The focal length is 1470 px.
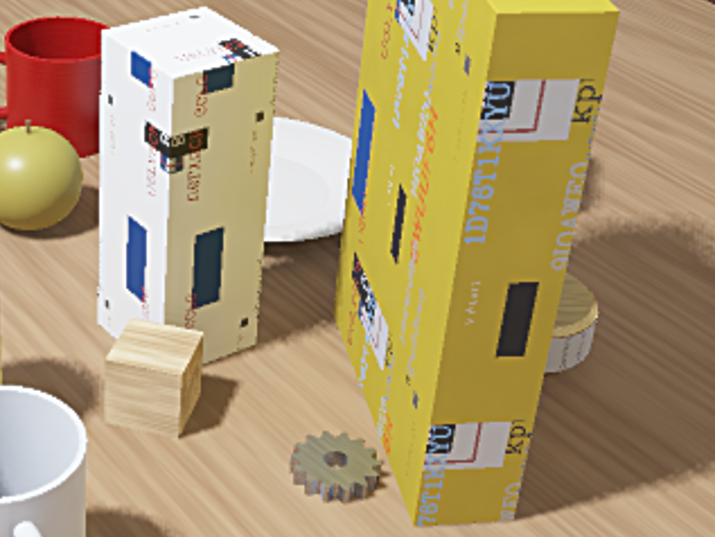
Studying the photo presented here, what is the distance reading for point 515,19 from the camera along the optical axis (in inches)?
24.95

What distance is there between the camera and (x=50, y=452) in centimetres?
70.0

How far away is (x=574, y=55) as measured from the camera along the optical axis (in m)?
0.65

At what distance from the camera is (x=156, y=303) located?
0.84m

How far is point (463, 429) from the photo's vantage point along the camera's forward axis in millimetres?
753

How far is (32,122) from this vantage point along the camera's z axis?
3.509 feet

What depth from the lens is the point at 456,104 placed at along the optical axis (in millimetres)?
687

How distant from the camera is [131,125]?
2.647 ft
